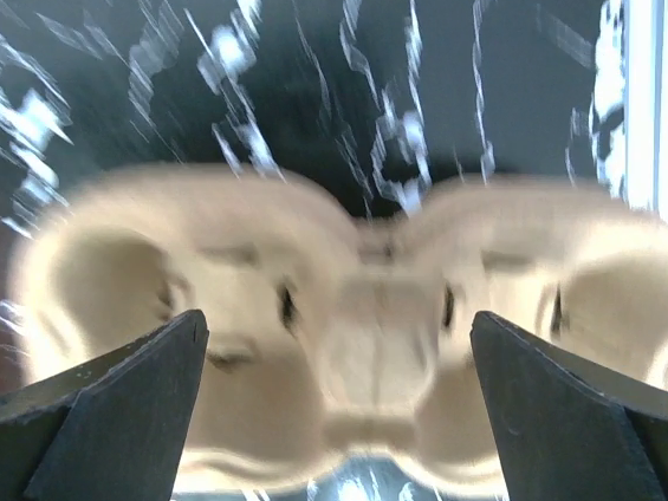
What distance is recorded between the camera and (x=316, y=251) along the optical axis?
0.474 feet

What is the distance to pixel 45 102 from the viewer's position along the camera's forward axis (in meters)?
0.184

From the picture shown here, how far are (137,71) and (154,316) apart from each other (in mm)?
96

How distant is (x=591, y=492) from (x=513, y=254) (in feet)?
0.271

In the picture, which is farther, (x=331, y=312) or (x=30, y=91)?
(x=30, y=91)

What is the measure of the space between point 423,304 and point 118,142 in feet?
0.453

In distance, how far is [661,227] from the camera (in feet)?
0.444

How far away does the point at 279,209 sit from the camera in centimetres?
14.3

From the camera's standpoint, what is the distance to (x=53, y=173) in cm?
19.2

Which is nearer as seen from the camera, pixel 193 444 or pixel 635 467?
pixel 635 467

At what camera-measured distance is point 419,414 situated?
0.170 metres

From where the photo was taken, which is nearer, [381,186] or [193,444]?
[193,444]

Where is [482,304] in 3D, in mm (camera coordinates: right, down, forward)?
(55, 20, 170)

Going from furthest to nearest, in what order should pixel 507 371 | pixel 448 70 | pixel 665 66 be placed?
pixel 665 66, pixel 448 70, pixel 507 371

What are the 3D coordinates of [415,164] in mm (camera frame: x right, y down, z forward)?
(35, -37, 200)

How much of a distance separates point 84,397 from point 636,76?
0.232 metres

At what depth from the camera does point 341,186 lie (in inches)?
7.91

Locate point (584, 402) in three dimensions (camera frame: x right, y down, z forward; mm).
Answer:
(43, 26, 77)

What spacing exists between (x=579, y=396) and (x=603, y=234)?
0.245ft

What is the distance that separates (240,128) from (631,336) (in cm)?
16.3

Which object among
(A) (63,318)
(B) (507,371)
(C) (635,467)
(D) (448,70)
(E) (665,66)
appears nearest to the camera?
(C) (635,467)

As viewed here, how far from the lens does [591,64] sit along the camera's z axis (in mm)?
193

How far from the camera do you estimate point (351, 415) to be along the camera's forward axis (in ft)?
0.526
